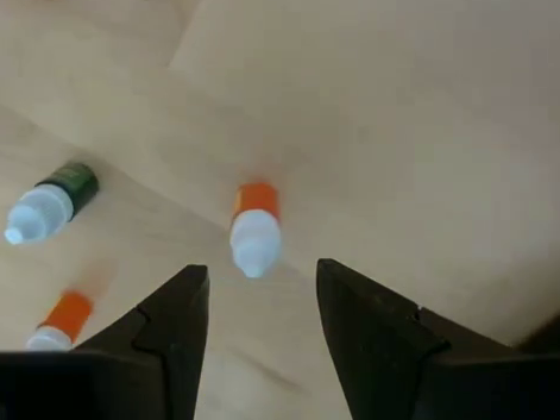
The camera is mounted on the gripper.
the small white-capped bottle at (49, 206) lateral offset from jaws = Left by 74 mm.
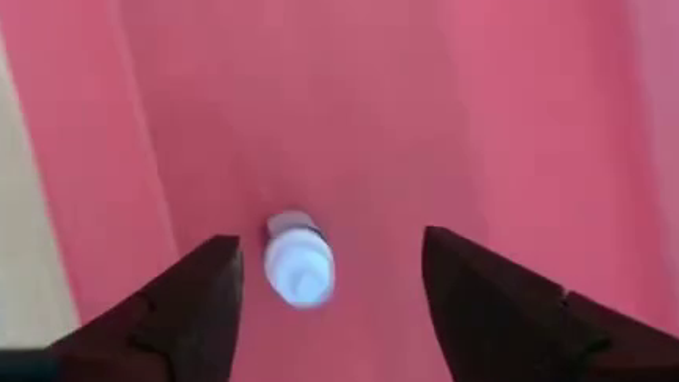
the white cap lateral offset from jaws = Left by 7 mm.
